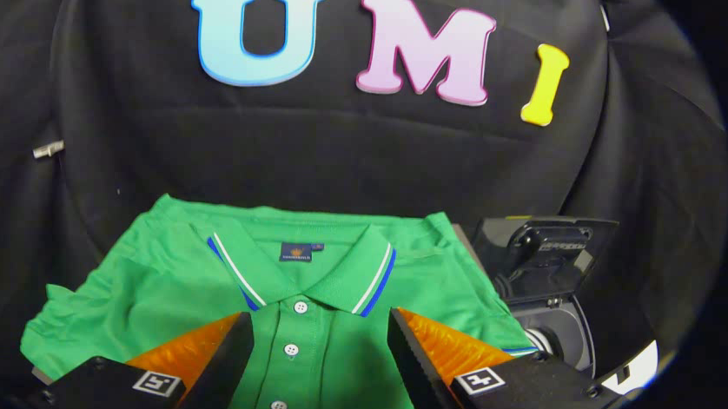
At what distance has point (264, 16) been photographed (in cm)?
49.5

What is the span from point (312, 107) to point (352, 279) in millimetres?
582

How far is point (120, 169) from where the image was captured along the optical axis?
0.65 metres

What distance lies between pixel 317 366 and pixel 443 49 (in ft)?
2.55

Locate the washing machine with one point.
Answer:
[555,307]

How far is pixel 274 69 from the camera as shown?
58.8cm

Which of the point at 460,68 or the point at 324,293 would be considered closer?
the point at 324,293

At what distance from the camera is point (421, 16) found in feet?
1.82

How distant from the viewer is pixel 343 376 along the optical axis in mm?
140

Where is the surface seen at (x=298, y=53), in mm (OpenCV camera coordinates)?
(-143, -412, 573)

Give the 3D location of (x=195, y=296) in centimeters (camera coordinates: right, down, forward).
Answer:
(-12.5, 8.2, 17.7)

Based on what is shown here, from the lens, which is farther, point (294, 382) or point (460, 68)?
point (460, 68)

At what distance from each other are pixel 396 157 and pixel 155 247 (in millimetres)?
674

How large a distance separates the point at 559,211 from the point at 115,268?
139.7 centimetres

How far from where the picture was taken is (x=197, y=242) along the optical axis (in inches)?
8.98

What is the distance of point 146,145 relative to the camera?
62.4cm

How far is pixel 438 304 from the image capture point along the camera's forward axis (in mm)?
203

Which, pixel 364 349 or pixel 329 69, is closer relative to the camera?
pixel 364 349
